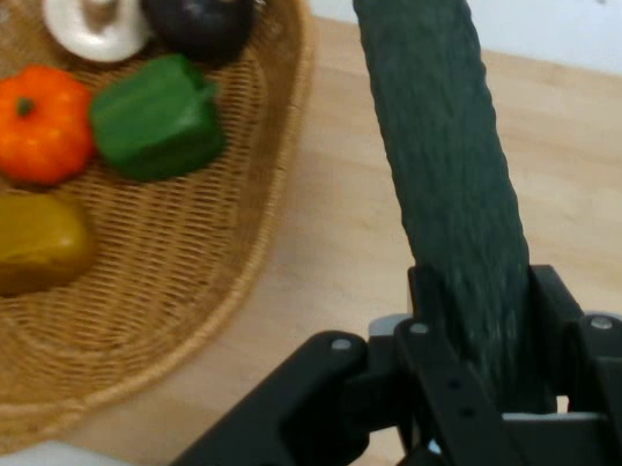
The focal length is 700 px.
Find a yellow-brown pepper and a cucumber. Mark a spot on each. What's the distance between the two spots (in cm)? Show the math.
Yellow-brown pepper: at (41, 241), depth ≈ 45.0 cm
Cucumber: at (445, 170), depth ≈ 19.1 cm
Difference across the image ≈ 23.2 cm
Depth difference = 45.0 - 19.1 = 25.9 cm
Total distance = sqrt(difference across the image^2 + depth difference^2) = sqrt(23.2^2 + 25.9^2) = 34.8 cm
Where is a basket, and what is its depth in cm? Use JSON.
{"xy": [150, 285], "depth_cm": 47.8}
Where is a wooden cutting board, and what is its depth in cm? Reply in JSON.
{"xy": [601, 180], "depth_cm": 49.6}
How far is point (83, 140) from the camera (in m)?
0.481
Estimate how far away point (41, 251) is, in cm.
44.9
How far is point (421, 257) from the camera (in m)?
0.195
